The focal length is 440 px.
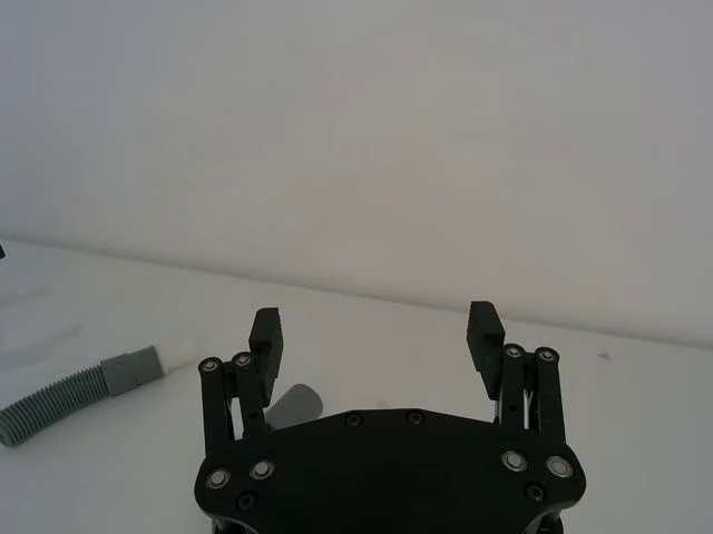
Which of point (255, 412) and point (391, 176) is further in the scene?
point (391, 176)

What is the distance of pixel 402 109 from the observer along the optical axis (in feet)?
1.218

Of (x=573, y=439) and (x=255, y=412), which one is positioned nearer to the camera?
(x=255, y=412)

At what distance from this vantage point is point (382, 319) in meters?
0.432

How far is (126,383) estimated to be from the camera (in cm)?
32.8

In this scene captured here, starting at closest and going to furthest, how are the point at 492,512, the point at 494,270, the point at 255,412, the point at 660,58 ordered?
the point at 492,512
the point at 255,412
the point at 660,58
the point at 494,270

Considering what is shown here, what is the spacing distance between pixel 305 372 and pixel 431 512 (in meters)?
0.281

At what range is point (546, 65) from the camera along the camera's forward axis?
1.077 feet

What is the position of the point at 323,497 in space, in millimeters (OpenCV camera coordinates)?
(-8, 53, 99)

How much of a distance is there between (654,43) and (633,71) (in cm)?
2.0

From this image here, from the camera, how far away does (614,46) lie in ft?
1.032

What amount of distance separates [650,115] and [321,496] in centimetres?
36.0

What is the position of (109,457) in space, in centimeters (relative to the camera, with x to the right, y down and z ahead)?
(-16.3, 12.5, 28.4)

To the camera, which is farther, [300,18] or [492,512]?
[300,18]

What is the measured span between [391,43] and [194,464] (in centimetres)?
34.4

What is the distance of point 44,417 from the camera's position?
298 millimetres

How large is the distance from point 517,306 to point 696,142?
20.0cm

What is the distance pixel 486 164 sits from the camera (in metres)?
0.374

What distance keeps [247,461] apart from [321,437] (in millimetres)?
19

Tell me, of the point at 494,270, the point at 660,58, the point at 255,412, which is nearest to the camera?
the point at 255,412

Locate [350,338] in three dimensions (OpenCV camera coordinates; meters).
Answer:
(-0.008, 0.067, 0.407)

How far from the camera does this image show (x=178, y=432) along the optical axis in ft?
1.001

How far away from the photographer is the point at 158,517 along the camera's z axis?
25.3 cm
